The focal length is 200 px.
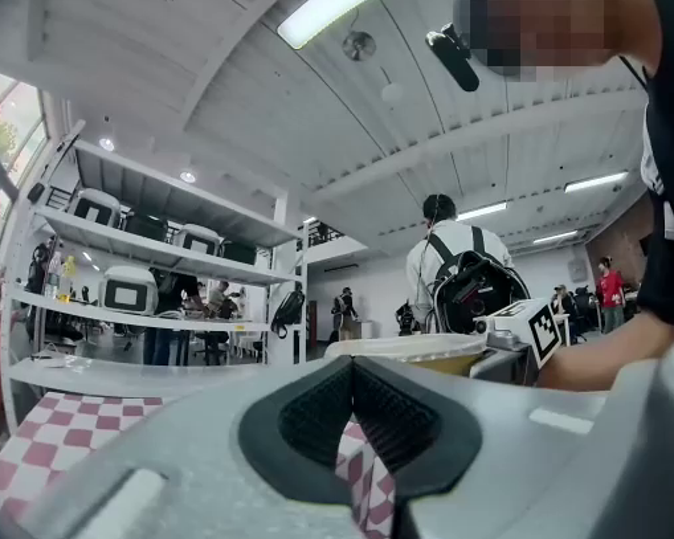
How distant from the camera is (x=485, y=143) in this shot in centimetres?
169.8

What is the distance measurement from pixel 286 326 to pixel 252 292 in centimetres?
310.7

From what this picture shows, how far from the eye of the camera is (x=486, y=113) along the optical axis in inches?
52.59

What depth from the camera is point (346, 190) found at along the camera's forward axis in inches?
96.90

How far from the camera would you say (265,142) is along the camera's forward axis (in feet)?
6.23

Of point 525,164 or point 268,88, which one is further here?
point 525,164

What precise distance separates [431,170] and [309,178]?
1571 millimetres

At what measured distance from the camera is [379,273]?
512.1 centimetres

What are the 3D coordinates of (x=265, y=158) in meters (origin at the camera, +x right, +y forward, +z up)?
(-0.867, 2.127, 1.315)

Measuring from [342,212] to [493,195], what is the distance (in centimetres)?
256.7

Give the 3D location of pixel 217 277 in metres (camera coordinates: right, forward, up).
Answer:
(-1.080, 1.682, -0.079)

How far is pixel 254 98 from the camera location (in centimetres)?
138.0

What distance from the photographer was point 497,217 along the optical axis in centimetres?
329.8

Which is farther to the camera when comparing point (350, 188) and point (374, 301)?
point (374, 301)

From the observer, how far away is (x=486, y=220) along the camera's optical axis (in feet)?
11.32

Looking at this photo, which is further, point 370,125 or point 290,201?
point 290,201

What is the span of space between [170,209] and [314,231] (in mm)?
4283
